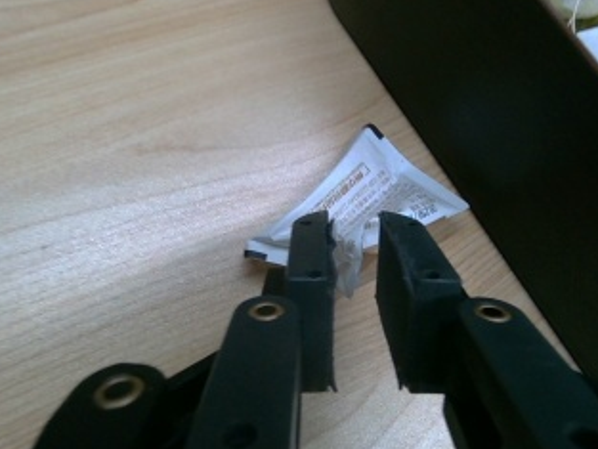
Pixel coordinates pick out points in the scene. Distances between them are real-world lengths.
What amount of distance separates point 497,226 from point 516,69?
5.1cm

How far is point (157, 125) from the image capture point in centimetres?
13.1

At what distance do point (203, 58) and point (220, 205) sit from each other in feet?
0.176

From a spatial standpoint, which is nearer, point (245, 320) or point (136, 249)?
point (245, 320)

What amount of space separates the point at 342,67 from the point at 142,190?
0.084m

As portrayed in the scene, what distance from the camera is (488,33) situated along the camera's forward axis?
10.8cm

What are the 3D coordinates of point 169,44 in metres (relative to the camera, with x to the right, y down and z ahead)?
(-0.044, -0.061, 0.141)

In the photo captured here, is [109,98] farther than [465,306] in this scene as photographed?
Yes

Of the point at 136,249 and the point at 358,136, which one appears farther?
the point at 358,136

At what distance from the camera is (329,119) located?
14.4 cm

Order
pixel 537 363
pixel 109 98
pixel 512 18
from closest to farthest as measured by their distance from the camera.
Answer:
1. pixel 537 363
2. pixel 512 18
3. pixel 109 98

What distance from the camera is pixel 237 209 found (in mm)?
127

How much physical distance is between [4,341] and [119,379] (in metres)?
0.066

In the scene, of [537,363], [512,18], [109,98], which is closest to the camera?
[537,363]

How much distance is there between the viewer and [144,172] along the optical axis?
0.125 metres

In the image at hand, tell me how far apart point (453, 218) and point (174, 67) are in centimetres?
10.7

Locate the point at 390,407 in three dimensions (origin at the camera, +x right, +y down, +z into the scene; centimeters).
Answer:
(2.6, 5.2, 11.7)

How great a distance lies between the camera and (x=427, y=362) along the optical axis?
0.245ft

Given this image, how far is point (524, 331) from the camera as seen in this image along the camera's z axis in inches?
2.47

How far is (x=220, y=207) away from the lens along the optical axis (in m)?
0.126

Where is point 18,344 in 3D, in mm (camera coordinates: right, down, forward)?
(-70, 30, 105)

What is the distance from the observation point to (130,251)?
0.384 feet

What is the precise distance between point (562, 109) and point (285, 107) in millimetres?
82
